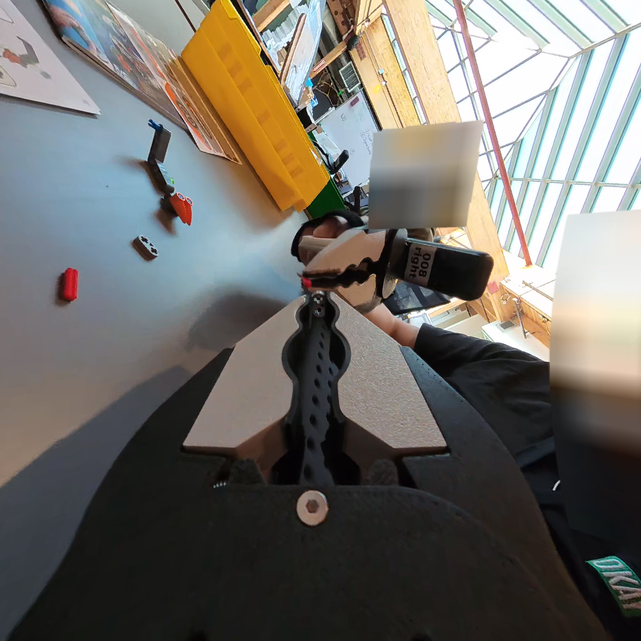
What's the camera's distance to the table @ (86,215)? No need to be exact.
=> 6 inches
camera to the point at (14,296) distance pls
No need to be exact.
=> 4 inches
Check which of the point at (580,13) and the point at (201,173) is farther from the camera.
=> the point at (580,13)
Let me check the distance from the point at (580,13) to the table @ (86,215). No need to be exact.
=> 301 inches
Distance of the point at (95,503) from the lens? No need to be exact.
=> 2 inches
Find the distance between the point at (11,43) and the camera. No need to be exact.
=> 6 inches
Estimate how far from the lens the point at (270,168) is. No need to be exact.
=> 19 inches
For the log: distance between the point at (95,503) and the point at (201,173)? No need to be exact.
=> 13 inches
